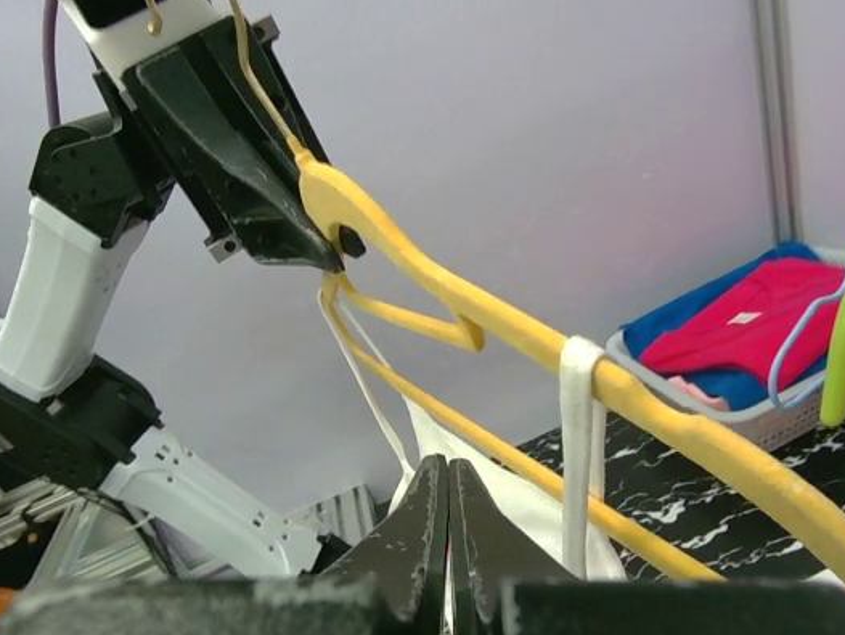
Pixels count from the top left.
Is the white strap located at <583, 417> on the gripper's line, within 20 mm? (yes/no) -> no
